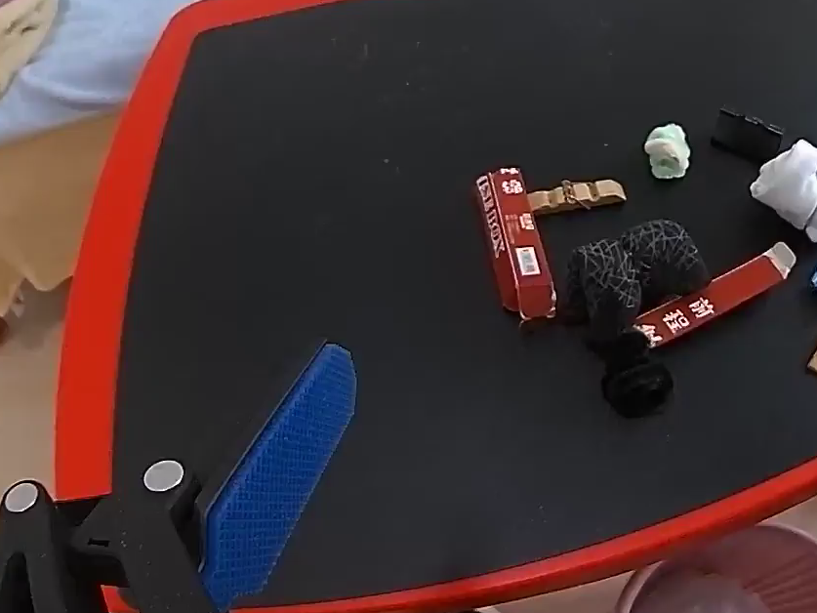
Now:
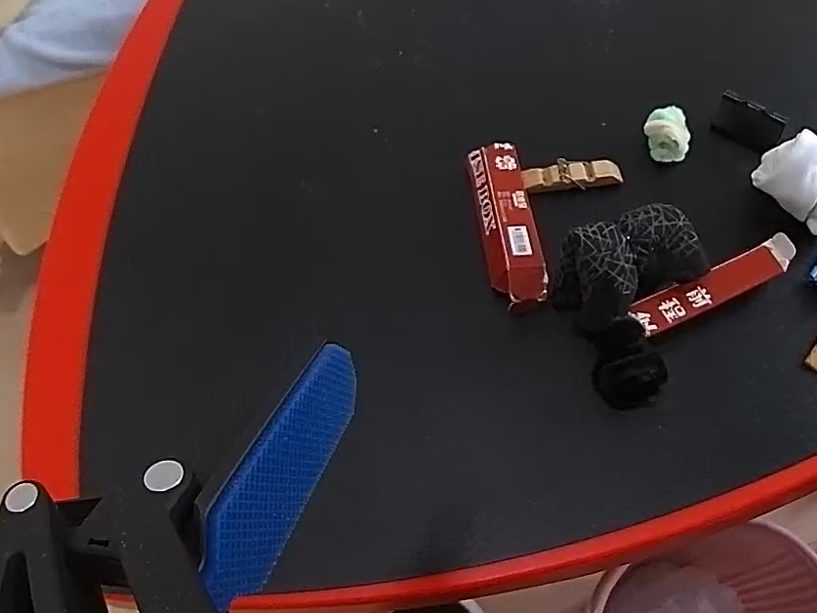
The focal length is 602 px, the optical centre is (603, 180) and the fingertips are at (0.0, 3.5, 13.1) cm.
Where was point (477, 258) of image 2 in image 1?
[487, 279]
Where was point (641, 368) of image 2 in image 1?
[648, 378]
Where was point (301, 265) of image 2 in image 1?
[317, 292]
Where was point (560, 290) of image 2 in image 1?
[568, 306]
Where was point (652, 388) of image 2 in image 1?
[659, 397]
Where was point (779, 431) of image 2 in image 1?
[783, 434]
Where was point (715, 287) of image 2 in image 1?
[718, 297]
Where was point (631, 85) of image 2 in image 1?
[631, 104]
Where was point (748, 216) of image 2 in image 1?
[748, 227]
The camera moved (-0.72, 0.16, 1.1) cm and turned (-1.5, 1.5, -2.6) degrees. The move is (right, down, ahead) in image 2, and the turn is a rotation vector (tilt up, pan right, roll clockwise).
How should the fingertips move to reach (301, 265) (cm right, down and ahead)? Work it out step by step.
Same point in image 1: (317, 292)
Lens distortion: too large to triangulate
Estimated depth ~ 25.4 cm
Right of the camera ~ -14.1 cm
Down from the camera ~ 4.0 cm
From the fingertips = (right, down, depth) - fingertips = (-14.1, 4.0, 25.4) - (0.0, 3.5, 13.1) = (-14.1, 0.5, 12.3) cm
If I closed now, would that point be between the fingertips? no
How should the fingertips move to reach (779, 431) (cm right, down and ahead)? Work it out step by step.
Same point in image 1: (783, 434)
Lens distortion: large, but it has little effect on this depth
Corrected for the turn = (783, 434) rotated by (1.5, -1.5, 2.6) degrees = (753, 421)
Shift in x = 753 - 779 = -26 px
Pixels from centre = 753 - 603 = 150 px
Depth = (focal length * move right - pixels from centre * move ahead) / shift = (602 * (-0.72) - 150 * 1.1) / (-26) = (-433.44 - 165) / (-26) = -598.44 / (-26) = 23.0 cm
Right of the camera ~ 7.4 cm
Down from the camera ~ 10.6 cm
From the fingertips = (right, down, depth) - fingertips = (7.4, 10.6, 23.0) - (0.0, 3.5, 13.1) = (7.4, 7.1, 9.9) cm
If I closed now, would that point be between the fingertips? no
